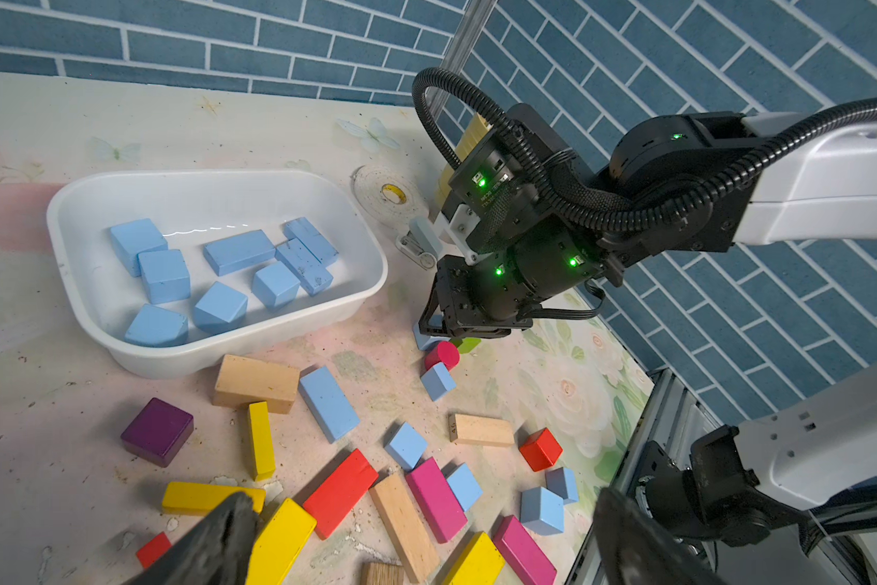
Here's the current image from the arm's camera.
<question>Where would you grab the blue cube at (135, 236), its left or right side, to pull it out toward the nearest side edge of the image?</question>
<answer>Left</answer>
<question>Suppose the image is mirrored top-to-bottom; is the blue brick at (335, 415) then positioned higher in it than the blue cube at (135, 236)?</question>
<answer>Yes</answer>
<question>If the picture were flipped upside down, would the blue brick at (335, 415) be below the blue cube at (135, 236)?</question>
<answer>No</answer>
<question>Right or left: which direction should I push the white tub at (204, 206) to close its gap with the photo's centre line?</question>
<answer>Right</answer>
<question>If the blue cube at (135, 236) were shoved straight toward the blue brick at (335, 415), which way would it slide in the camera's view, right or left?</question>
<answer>Right</answer>
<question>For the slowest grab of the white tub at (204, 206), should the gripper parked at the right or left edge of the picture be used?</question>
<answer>Right</answer>
